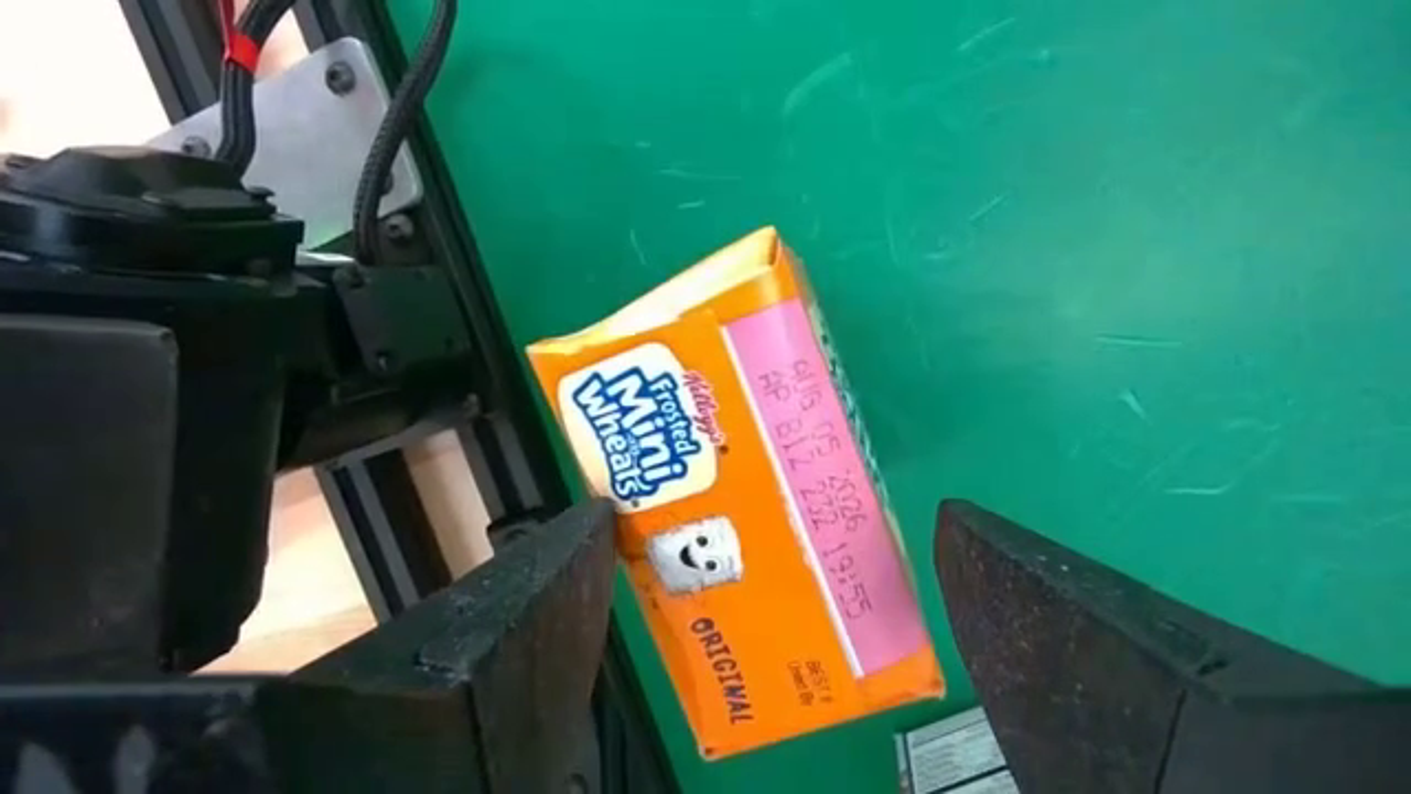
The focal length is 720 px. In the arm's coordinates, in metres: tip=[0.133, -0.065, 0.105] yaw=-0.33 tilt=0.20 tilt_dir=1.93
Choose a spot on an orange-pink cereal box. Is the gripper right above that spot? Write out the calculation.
Orange-pink cereal box: at (739, 519)
Spot straight below the gripper: (777, 528)
Error right in the image ≈ -0.005 m
Error up in the image ≈ 0.003 m
Image right, in the arm's axes = (cos(yaw), sin(yaw)) = (cos(-0.33), sin(-0.33)) = (0.946, -0.324)
Image up, in the arm's axes = (-sin(yaw), cos(yaw)) = (0.324, 0.946)
Move = error right × image right + error up × image up = -0.005 × (0.946, -0.324) + 0.003 × (0.324, 0.946) = (-0.004, 0.004) m
Goal = tip + move = (0.133, -0.065) + (-0.004, 0.004) = (0.129, -0.061) m
Length of the move = √((-0.004)² + 0.004²) = 0.006 m
Lined up (within 0.02 m)? 0.006 < 0.02, so yes
